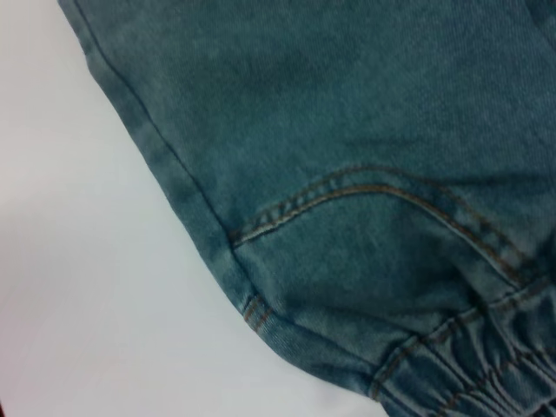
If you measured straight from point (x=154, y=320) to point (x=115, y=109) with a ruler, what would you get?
3.9 in or so.
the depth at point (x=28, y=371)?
Depth: 9.5 in.
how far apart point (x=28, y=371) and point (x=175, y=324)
Somewhere around 2.9 in.
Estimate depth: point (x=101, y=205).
9.6 in or so.
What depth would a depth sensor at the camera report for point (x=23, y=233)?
I'd estimate 9.9 in.
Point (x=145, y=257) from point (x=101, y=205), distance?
Estimated: 1.3 in.
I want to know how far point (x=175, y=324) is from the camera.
Looks like 9.0 in.
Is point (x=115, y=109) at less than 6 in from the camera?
No.
